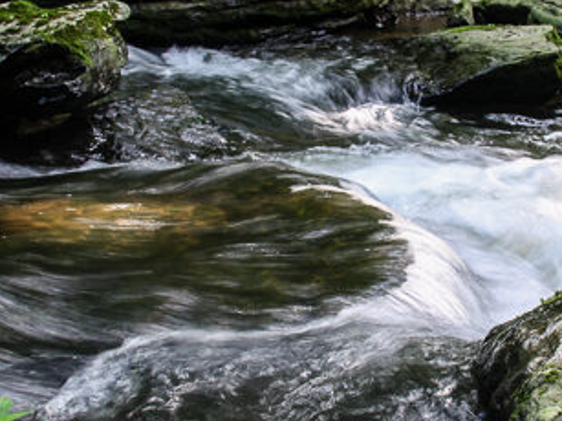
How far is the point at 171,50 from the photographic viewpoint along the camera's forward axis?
942 cm

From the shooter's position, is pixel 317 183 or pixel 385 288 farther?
pixel 317 183

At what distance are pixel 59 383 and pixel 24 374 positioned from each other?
19cm

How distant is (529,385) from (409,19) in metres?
8.83

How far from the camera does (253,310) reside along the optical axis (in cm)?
436

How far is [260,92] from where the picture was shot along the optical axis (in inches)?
332

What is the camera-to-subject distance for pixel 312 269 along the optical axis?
473 cm

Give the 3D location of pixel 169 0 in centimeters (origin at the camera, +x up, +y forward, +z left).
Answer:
(240, 931, 124)

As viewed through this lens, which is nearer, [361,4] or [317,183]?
[317,183]

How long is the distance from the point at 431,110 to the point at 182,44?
3.07 m

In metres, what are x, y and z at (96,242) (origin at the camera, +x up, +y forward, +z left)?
(-0.20, 5.18, 1.13)

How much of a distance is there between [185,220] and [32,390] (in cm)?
200

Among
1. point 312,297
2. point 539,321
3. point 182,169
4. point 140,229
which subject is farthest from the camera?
point 182,169

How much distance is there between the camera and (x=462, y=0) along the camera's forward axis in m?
10.6

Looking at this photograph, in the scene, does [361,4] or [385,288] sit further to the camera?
[361,4]

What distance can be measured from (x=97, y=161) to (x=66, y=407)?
140 inches

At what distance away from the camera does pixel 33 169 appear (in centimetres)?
667

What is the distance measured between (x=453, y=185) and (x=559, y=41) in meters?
3.16

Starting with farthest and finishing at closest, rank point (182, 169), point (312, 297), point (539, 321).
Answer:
1. point (182, 169)
2. point (312, 297)
3. point (539, 321)

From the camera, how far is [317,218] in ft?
17.7

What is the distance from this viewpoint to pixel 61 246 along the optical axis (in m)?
5.11

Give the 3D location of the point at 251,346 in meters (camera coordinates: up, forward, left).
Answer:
(-0.68, 4.00, 0.13)

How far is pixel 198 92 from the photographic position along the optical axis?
8283mm
